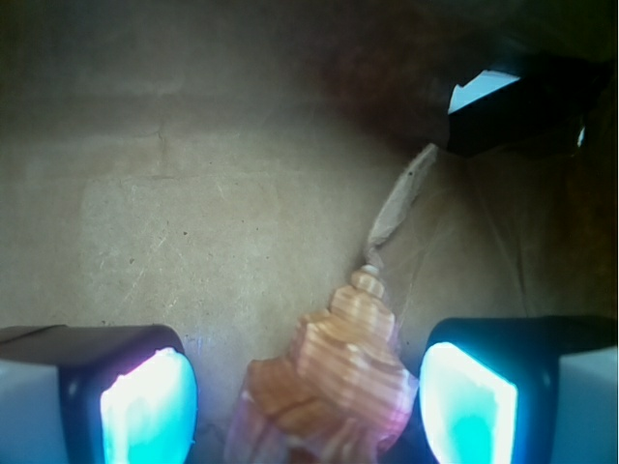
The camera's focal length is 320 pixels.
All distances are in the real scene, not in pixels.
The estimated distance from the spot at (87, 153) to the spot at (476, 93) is 11.1 centimeters.
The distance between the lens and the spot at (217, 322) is 7.1 centimeters.
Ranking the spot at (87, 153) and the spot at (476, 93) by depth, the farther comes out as the spot at (476, 93).
